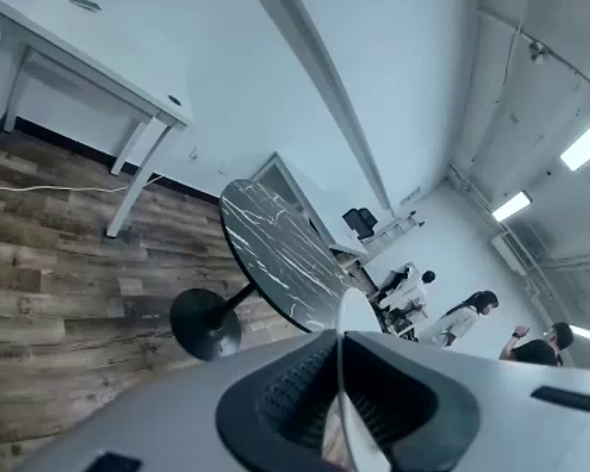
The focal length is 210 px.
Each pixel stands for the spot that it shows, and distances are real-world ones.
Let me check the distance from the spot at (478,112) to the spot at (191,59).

about 10.8 feet

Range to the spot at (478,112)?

about 6.4 feet

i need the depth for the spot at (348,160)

about 7.7 feet

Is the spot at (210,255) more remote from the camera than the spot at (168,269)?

yes

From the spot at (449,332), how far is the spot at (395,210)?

about 9.6 feet

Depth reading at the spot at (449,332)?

about 5.7 feet

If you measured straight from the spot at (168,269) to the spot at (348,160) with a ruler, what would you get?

about 6.8 feet

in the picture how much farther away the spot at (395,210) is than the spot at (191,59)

about 10.5 feet

